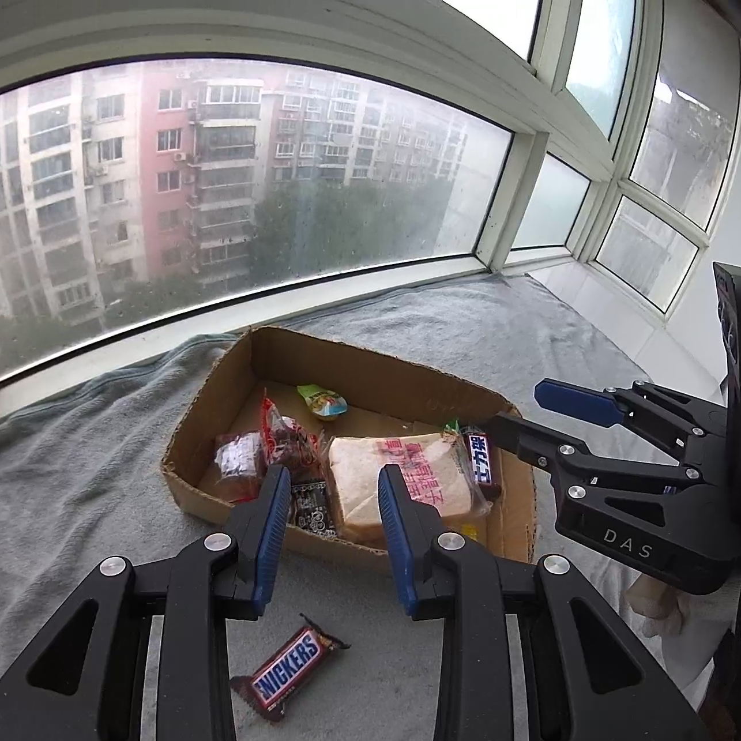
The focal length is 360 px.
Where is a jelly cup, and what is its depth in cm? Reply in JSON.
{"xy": [324, 401], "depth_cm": 30.4}
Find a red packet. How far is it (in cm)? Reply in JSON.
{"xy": [284, 438], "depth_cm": 23.5}
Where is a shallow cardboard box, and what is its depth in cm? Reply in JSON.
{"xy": [370, 369], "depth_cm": 31.7}
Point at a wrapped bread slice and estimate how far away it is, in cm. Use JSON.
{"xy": [422, 467], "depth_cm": 24.9}
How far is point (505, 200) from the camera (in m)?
0.560
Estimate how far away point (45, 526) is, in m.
0.197
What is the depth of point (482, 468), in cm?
27.3
